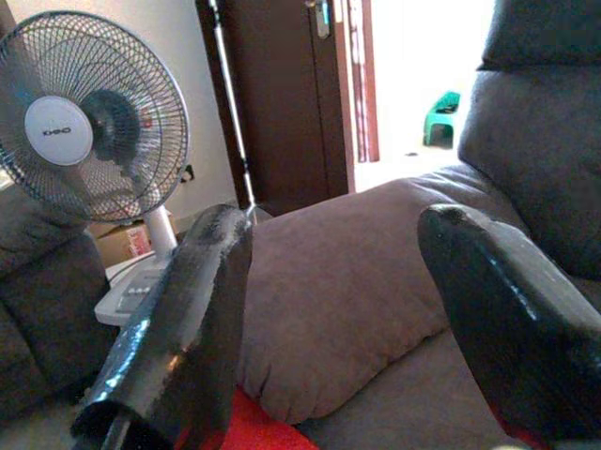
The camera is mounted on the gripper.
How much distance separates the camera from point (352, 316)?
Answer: Approximately 46 cm.
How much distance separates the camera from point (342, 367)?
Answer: Approximately 43 cm.
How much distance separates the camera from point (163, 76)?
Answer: Approximately 62 cm.
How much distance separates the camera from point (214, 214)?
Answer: Approximately 9 cm.
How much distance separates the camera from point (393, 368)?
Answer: Approximately 47 cm.
